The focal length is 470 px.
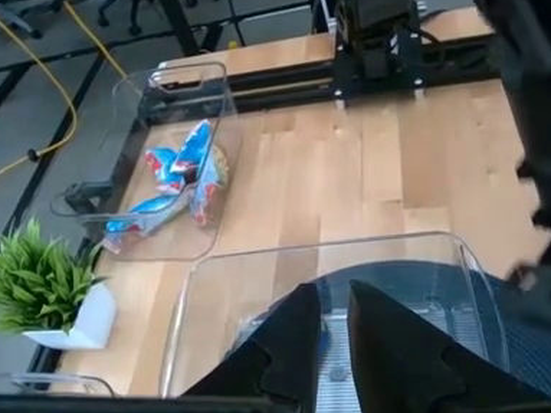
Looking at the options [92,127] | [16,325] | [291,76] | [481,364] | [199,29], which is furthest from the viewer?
[199,29]

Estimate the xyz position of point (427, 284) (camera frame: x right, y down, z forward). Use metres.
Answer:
(0.151, 0.077, 0.460)

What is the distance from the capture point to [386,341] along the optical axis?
7.3 cm

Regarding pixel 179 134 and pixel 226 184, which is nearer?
pixel 226 184

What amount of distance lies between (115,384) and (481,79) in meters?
0.582

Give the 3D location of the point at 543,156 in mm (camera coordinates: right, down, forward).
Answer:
(158, -30, 275)

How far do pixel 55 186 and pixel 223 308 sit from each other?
6.276 ft

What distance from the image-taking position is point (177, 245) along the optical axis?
0.580m

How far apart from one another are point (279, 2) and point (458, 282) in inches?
102.47

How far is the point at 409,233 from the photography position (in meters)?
0.503

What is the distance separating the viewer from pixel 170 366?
47.8 cm

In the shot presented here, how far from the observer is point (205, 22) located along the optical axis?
2.800m

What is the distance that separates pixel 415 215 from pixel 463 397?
1.570 ft

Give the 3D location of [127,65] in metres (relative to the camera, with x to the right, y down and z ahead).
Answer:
(-0.854, -0.812, 2.702)

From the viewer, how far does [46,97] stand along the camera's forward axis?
107.48 inches

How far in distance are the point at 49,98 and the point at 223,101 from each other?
2428 millimetres

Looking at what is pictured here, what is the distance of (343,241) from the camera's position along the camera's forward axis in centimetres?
52.1

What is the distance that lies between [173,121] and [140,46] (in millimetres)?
2297

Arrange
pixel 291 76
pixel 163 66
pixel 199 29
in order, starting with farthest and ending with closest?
pixel 199 29, pixel 163 66, pixel 291 76

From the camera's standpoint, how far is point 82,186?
66.5cm

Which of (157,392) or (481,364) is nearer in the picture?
(481,364)

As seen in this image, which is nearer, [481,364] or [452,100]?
[481,364]

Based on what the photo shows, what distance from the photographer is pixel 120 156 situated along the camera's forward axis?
69.5 cm
